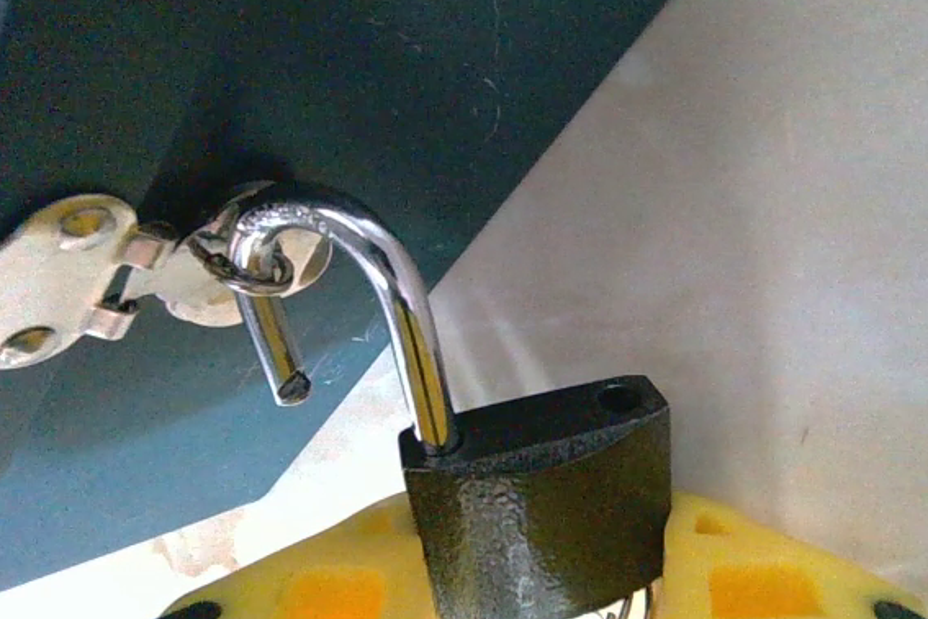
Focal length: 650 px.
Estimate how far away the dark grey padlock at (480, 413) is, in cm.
7.2
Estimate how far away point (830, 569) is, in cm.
7.0
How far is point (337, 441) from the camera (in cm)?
13.2
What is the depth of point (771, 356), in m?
0.087
